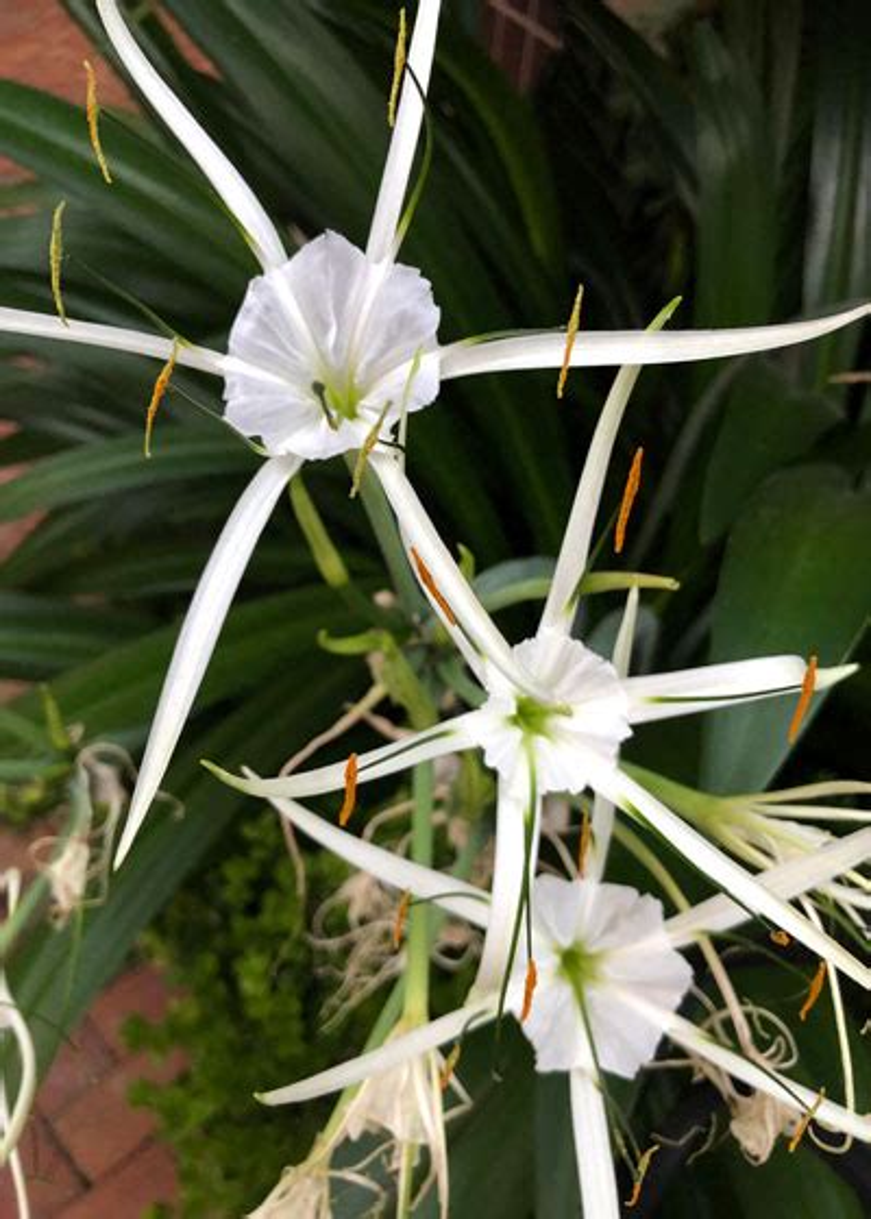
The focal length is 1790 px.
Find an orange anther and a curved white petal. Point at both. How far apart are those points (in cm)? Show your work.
Orange anther: pixel (94, 122), depth ~ 32.2 cm
Curved white petal: pixel (203, 632), depth ~ 32.1 cm
Gap in the image plane ~ 9.4 cm
Depth gap = 32.2 - 32.1 = 0.1 cm
Distance = sqrt(gap in the image plane**2 + depth gap**2) = sqrt(9.4**2 + 0.1**2) = 9.4 cm
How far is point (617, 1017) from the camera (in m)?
0.371
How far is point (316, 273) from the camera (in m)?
0.328
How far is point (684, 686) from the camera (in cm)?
34.7
